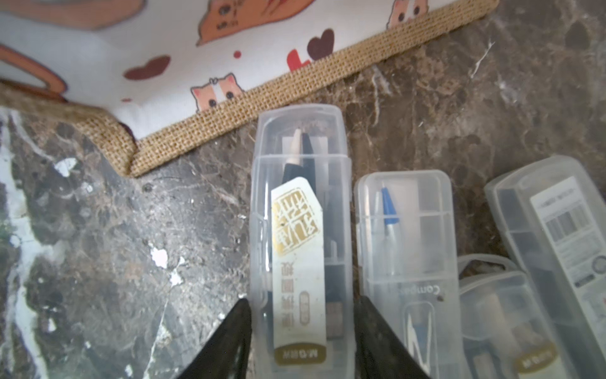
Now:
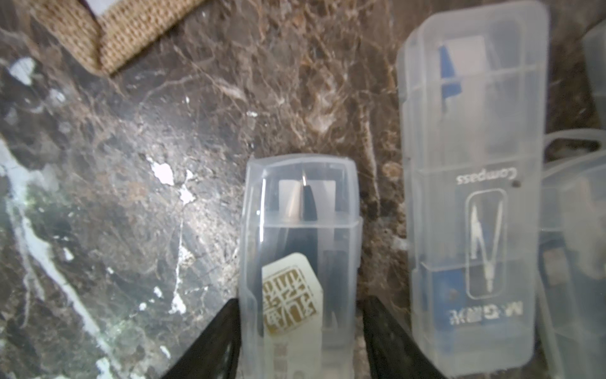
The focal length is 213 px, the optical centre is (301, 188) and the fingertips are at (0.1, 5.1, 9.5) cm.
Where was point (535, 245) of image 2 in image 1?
[461, 350]
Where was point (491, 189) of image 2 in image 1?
[421, 301]
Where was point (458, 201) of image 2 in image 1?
[397, 309]
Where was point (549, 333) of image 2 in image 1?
out of view
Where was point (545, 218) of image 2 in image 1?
[467, 328]
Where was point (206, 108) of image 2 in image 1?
[206, 208]
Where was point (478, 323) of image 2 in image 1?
out of view
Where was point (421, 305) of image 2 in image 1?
out of view
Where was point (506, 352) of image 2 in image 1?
out of view
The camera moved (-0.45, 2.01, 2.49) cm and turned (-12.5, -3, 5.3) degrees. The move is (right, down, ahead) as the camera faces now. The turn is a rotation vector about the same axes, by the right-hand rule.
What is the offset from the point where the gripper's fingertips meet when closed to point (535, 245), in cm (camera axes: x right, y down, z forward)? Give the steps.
Same point in image 1: (461, 350)
Lens distortion: small
With the camera's turn undone = (461, 350) rotated by (12.5, 3, -5.3) degrees = (469, 277)
Parallax in x = 469 - 535 = -66 px
Pixels from centre = 469 - 301 = 168 px
Depth = (focal length * move right - pixels from centre * move ahead) / parallax = (213 * (-0.45) - 168 * 2.49) / (-66) = (-95.85 - 418.32) / (-66) = -514.17 / (-66) = 7.8 cm
Right of the camera = (x - centre x) * depth / focal length = (535 - 301) * 7.8 / 213 = 8.6 cm
Down from the camera = (y - centre y) * depth / focal length = (245 - 188) * 7.8 / 213 = 2.1 cm
From the fingertips = (right, down, depth) - fingertips = (8.6, 2.1, 7.8) - (0.1, 5.1, 9.5) = (8.5, -3.0, -1.7) cm
Between the fingers? no
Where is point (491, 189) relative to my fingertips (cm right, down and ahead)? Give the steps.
Same point in image 1: (421, 301)
Lens distortion: small
With the camera's turn undone = (421, 301) rotated by (12.5, 3, -5.3) degrees = (433, 238)
Parallax in x = 433 - 491 = -58 px
Pixels from centre = 433 - 301 = 132 px
Depth = (focal length * move right - pixels from centre * move ahead) / parallax = (213 * (-0.45) - 132 * 2.49) / (-58) = (-95.85 - 328.68) / (-58) = -424.53 / (-58) = 7.3 cm
Right of the camera = (x - centre x) * depth / focal length = (491 - 301) * 7.3 / 213 = 6.5 cm
Down from the camera = (y - centre y) * depth / focal length = (189 - 188) * 7.3 / 213 = 0.0 cm
From the fingertips = (right, down, depth) - fingertips = (6.5, 0.0, 7.3) - (0.1, 5.1, 9.5) = (6.4, -5.1, -2.2) cm
Between the fingers? no
